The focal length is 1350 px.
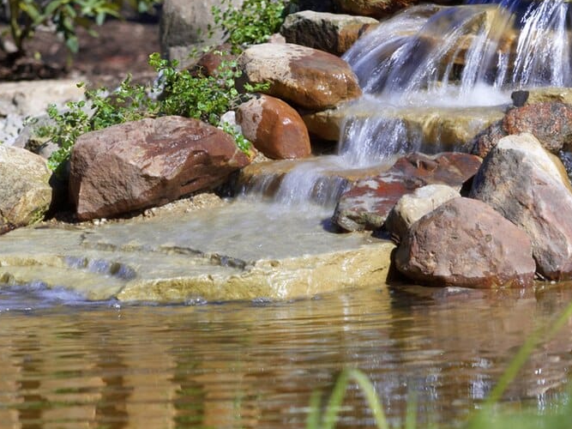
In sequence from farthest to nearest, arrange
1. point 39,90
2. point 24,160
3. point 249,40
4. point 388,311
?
point 39,90, point 249,40, point 24,160, point 388,311

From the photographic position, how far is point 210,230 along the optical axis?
6997 millimetres

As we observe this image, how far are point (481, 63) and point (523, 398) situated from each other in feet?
16.0

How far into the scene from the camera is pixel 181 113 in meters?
8.41

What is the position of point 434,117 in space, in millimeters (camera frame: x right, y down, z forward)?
(865, -565, 7830)

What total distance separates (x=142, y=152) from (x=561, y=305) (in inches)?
105

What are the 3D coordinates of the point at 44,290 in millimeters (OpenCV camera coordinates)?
(-1104, 349, 6300)

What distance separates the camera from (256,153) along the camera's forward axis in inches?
326

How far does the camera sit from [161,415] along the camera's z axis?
157 inches

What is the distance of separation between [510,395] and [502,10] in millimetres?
5318

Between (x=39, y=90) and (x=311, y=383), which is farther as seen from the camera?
(x=39, y=90)

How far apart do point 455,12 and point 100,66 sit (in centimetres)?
504

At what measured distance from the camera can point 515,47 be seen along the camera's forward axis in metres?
8.67

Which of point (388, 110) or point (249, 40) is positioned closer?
point (388, 110)

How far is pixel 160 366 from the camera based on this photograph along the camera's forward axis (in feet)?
15.3

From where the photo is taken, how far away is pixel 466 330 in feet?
16.9

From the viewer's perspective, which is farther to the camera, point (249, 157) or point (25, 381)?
point (249, 157)

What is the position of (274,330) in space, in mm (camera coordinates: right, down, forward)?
(-43, 453, 5263)

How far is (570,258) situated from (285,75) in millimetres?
2747

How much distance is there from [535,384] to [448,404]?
39 centimetres

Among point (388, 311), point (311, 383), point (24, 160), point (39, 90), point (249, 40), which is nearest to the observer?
point (311, 383)

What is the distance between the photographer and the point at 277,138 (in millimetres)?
8245

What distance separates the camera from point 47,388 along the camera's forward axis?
4384mm
